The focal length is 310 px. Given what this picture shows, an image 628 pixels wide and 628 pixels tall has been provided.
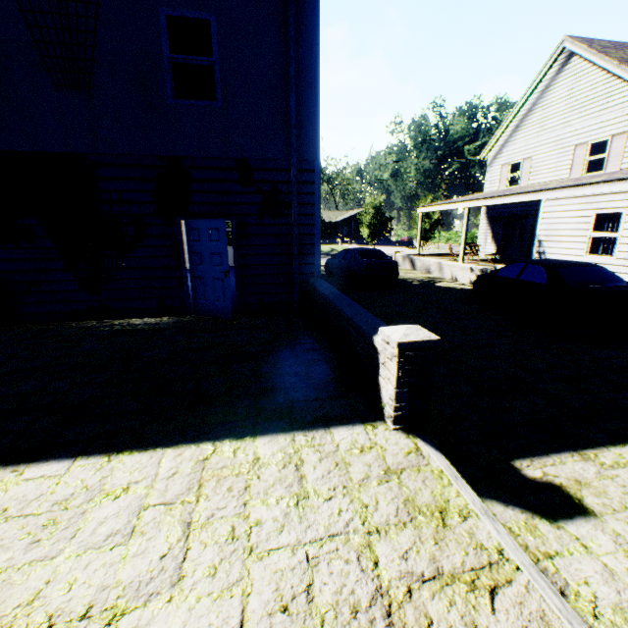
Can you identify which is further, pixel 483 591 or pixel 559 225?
pixel 559 225

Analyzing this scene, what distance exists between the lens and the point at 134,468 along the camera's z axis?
8.87 feet

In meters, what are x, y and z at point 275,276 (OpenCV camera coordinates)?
(-0.95, -0.92, 7.66)

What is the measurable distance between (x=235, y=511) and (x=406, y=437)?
1702 mm

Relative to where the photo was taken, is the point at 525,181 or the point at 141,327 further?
the point at 525,181

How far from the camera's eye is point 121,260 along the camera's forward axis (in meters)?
6.95

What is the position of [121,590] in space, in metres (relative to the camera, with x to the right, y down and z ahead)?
(-1.10, 1.57, 1.79)

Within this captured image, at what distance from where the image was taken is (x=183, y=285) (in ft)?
24.0

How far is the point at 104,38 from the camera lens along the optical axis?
19.5 ft

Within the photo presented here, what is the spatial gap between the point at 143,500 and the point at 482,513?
8.27 feet

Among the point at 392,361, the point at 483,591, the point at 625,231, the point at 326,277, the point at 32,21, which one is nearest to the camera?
the point at 483,591

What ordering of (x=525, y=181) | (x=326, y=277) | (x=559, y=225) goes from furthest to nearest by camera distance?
(x=525, y=181), (x=326, y=277), (x=559, y=225)

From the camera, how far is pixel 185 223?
700 cm

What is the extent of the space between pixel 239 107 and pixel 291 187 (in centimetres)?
190

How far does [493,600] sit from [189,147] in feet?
26.1

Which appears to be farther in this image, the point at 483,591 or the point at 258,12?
the point at 258,12

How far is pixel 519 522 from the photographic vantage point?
2.63 metres

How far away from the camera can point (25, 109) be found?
5.99 metres

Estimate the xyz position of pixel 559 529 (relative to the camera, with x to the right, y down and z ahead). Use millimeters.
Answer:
(2001, 1754, 2557)

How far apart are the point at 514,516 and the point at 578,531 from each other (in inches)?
17.5

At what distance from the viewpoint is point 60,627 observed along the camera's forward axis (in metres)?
1.62

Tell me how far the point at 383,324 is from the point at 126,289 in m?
6.09

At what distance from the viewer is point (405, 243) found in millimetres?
60969
